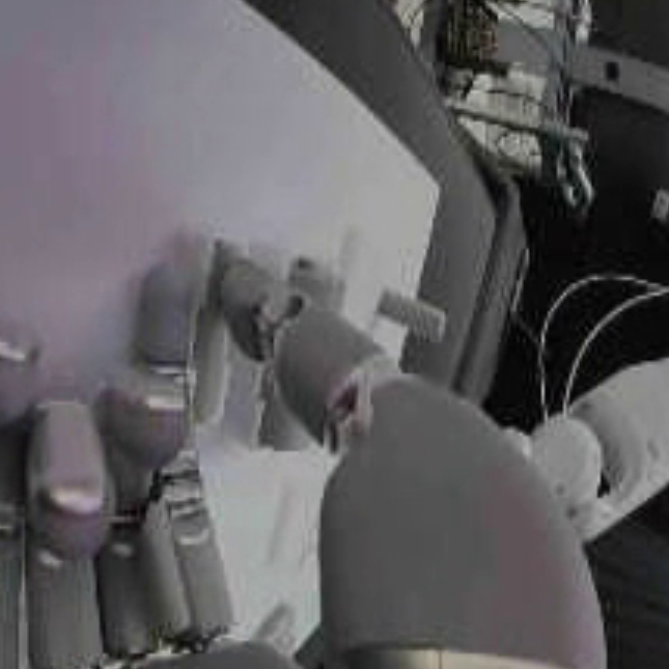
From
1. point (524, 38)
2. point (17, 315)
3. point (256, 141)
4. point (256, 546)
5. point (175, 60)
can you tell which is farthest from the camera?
point (524, 38)

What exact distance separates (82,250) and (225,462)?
0.335ft

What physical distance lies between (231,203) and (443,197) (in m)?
0.28

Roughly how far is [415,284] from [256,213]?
0.718 feet

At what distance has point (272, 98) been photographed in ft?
0.48

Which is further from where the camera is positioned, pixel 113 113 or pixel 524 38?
pixel 524 38

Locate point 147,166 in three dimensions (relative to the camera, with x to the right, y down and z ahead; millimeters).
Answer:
(-51, -39, 107)

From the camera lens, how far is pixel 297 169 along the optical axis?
6.62 inches

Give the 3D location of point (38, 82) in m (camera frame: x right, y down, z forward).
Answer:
(-0.064, -0.050, 0.074)

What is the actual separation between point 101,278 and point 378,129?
17.0cm

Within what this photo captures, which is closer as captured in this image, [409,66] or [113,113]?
[113,113]

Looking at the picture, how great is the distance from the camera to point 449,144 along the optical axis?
0.36m

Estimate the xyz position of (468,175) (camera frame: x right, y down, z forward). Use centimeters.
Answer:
(15.1, -14.0, 45.3)

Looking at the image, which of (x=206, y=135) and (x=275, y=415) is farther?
(x=275, y=415)

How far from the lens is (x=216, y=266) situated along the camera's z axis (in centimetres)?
13.3

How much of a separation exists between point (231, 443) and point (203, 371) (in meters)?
0.04

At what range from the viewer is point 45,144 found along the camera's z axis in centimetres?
8.0

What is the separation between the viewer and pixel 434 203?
0.35 m

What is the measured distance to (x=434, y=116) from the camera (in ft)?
1.02

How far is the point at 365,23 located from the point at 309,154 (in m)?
0.07

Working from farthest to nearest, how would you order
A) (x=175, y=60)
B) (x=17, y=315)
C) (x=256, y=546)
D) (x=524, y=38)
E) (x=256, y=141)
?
(x=524, y=38), (x=256, y=546), (x=256, y=141), (x=175, y=60), (x=17, y=315)

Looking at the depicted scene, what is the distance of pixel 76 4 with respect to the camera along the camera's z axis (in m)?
0.08

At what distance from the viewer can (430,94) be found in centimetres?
29.8
